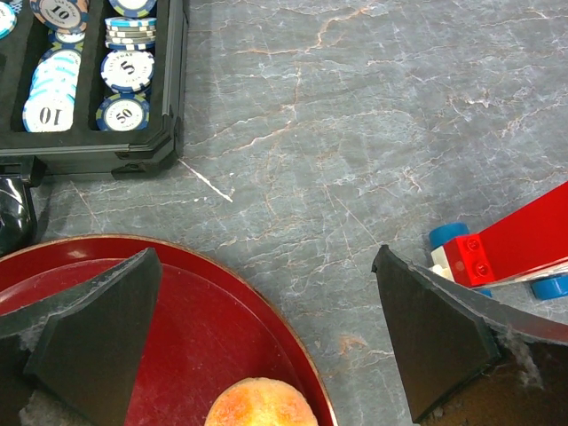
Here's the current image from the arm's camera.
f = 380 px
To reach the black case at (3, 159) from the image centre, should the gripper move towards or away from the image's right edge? away from
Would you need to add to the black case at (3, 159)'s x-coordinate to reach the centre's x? yes
